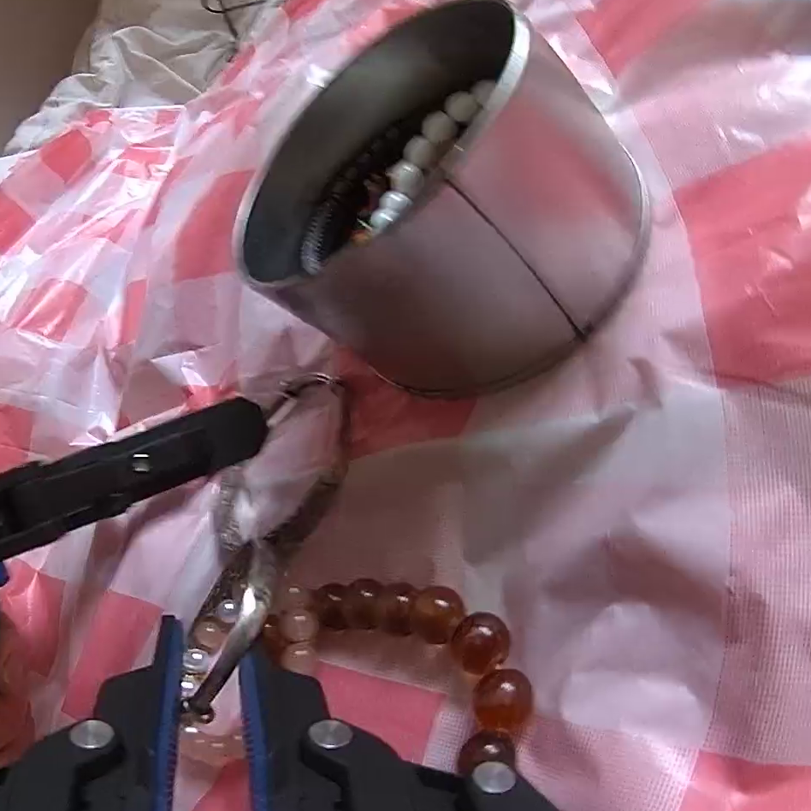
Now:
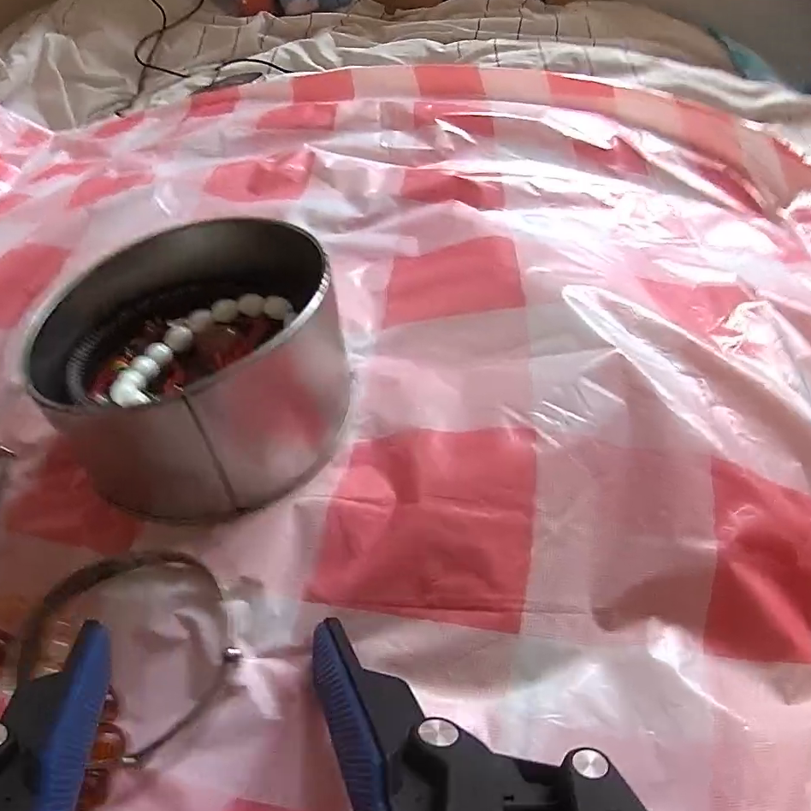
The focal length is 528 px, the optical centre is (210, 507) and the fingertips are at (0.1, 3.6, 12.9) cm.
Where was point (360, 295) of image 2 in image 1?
[571, 60]
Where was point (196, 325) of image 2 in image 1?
[418, 158]
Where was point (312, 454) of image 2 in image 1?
[628, 234]
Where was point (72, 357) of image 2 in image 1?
[303, 249]
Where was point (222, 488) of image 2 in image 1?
[550, 303]
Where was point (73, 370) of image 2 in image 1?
[308, 257]
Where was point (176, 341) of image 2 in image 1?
[405, 183]
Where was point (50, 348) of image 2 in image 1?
[275, 249]
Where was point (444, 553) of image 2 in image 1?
out of view
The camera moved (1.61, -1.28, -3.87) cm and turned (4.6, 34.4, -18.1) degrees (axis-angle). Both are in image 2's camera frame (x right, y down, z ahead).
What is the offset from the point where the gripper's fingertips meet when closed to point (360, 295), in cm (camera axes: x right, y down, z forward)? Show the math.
Same point in image 1: (571, 60)
Lens distortion: too large to triangulate
Depth: about 19.5 cm
Right of the camera: about 6.1 cm
Down from the camera: about -8.5 cm
From the fingertips = (right, down, depth) - fingertips = (6.1, -8.5, 19.5) - (0.1, 3.6, 12.9) = (6.0, -12.1, 6.6) cm
Between the fingers? no
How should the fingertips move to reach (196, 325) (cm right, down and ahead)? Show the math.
Same point in image 1: (418, 158)
Lens distortion: too large to triangulate
Depth: about 17.9 cm
Right of the camera: about -0.5 cm
Down from the camera: about -6.4 cm
From the fingertips = (right, down, depth) - fingertips = (-0.5, -6.4, 17.9) - (0.1, 3.6, 12.9) = (-0.6, -10.0, 5.0) cm
Between the fingers? no
